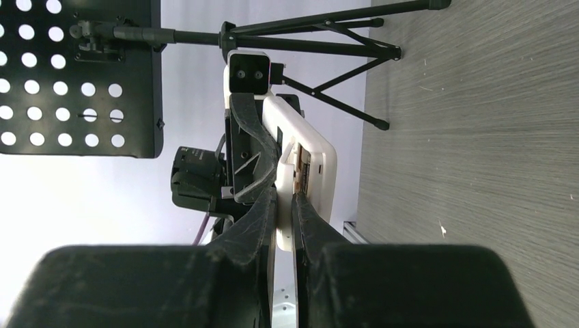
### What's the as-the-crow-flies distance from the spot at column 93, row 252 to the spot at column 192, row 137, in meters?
Looks like 0.720 meters.

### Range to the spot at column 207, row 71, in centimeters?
Roughly 70.5 centimeters from the viewpoint.

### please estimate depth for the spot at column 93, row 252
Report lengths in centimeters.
Its depth is about 3.4 centimeters.

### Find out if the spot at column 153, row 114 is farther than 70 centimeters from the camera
nope

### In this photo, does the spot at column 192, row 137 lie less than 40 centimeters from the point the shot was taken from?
nope

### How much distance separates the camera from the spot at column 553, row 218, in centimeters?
About 24.5 centimeters.

